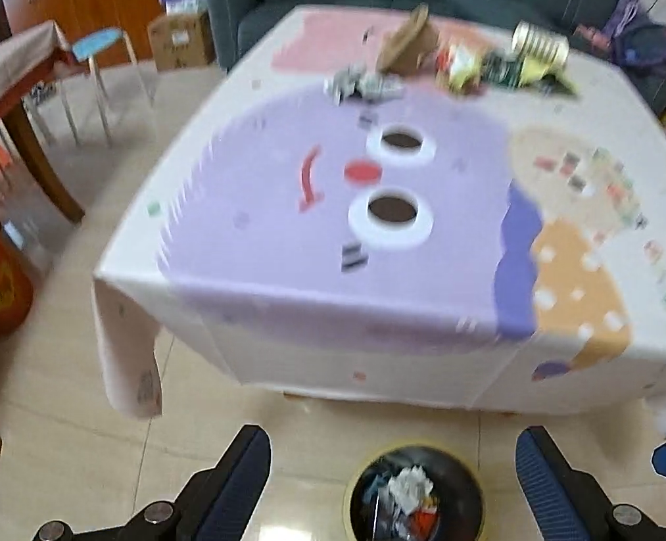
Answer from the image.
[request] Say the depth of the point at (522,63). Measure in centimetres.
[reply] 43.9 cm
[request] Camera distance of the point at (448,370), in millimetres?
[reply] 323 mm
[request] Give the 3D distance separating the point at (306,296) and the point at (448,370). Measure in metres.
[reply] 0.140 m
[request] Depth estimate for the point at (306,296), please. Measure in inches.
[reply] 10.9 in
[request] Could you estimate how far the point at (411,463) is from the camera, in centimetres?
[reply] 70.7 cm
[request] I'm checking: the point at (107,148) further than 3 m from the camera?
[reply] no
